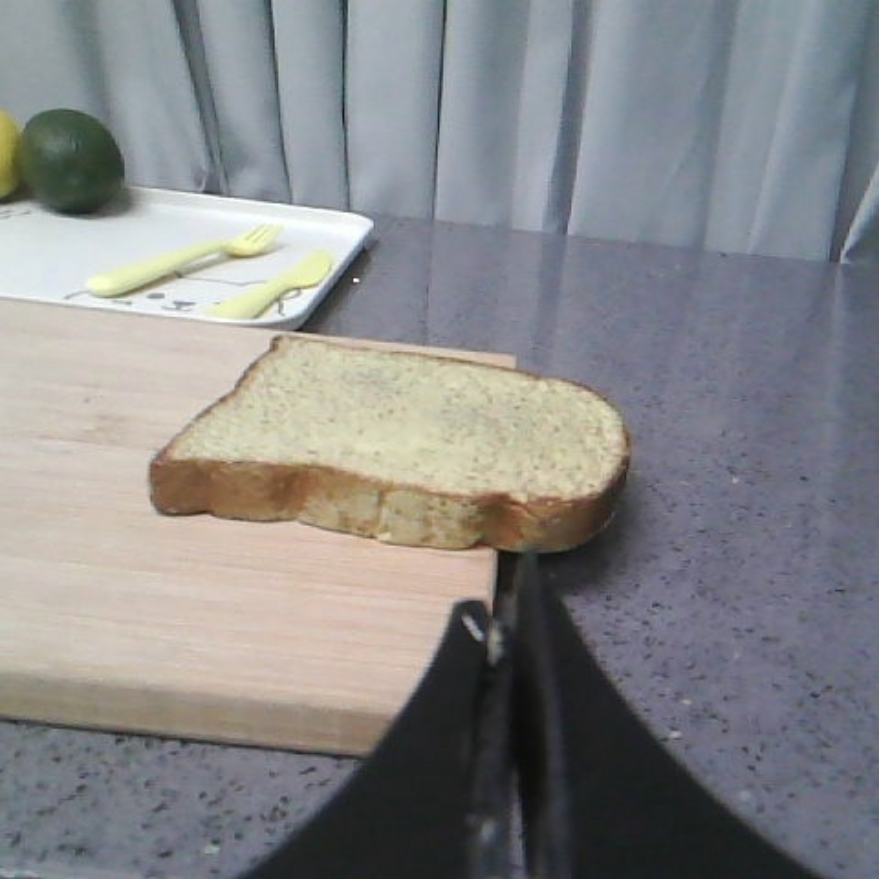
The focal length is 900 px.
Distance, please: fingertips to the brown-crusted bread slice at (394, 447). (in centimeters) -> That's about 17.5 centimeters.
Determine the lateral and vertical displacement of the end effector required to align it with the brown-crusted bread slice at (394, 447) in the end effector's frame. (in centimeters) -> It's 3.5 centimeters to the left and 3.8 centimeters down in the gripper's frame.
